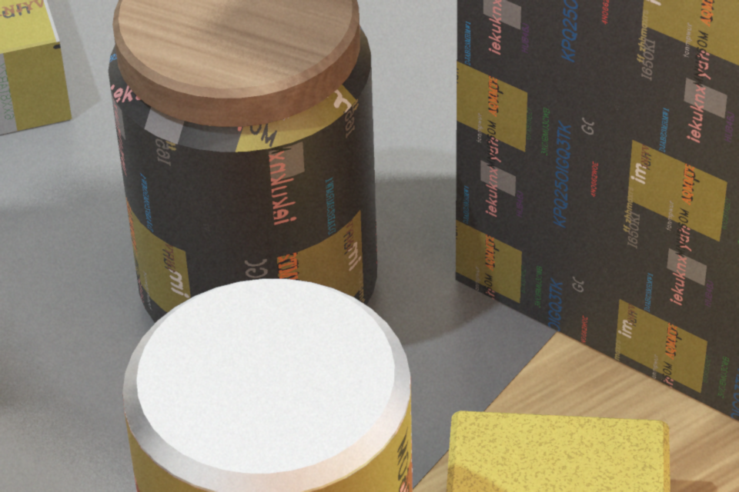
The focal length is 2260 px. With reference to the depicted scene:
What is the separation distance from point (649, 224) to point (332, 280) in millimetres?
102

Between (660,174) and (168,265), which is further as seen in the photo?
(168,265)

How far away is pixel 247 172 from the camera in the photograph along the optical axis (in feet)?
2.17

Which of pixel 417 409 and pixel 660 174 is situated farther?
pixel 417 409

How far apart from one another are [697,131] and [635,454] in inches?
3.80

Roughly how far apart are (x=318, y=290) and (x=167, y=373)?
0.05m

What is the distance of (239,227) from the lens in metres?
0.68

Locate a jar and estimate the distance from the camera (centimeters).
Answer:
(245,144), 65.6 centimeters

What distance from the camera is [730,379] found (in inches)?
27.35

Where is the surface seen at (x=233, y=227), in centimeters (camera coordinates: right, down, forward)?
(-4.1, -0.5, 67.8)

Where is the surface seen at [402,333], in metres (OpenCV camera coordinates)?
(0.011, 0.028, 0.735)

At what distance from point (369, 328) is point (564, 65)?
11.4 centimetres

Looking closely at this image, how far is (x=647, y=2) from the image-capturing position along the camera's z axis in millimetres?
618

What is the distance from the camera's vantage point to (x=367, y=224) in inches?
28.09

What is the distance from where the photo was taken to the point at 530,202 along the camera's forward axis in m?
0.70

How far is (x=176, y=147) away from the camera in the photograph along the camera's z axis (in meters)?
0.66

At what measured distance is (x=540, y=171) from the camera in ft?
2.26
